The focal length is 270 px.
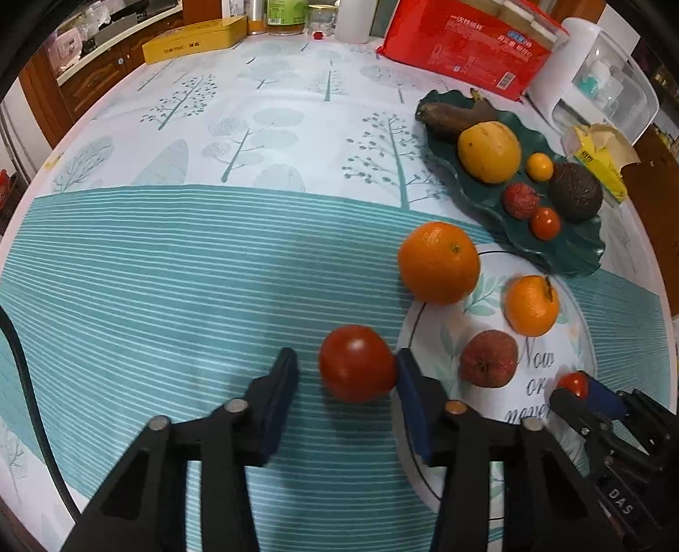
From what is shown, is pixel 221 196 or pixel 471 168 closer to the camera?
pixel 221 196

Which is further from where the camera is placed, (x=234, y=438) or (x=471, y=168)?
(x=471, y=168)

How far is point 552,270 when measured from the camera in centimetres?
17.7

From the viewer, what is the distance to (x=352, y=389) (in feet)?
0.332

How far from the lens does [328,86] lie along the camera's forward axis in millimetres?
240

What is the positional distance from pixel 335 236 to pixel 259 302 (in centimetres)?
5.8

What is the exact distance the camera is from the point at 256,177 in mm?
170

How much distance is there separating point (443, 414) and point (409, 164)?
18.3 cm

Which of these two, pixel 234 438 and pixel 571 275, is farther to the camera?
pixel 571 275

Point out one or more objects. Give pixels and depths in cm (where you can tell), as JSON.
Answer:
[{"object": "tangerine", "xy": [532, 310], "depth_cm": 12.6}, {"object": "yellow tissue box", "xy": [602, 152]}, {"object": "red package", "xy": [470, 48]}, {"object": "reddish lychee-like fruit", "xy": [489, 359], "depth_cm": 11.2}, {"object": "yellow carton", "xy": [195, 38]}, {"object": "white organiser box", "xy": [602, 79]}]

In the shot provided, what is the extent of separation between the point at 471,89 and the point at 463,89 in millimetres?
102

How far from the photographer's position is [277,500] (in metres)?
0.093

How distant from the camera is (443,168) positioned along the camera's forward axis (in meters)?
0.201

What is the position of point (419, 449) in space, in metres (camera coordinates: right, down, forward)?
(0.025, 0.054, 0.069)

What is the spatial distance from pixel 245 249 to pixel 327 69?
27.1 centimetres

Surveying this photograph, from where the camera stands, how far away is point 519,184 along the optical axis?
17.1cm

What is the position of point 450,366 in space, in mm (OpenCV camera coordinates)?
(61, 49, 133)

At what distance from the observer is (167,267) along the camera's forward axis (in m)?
0.135
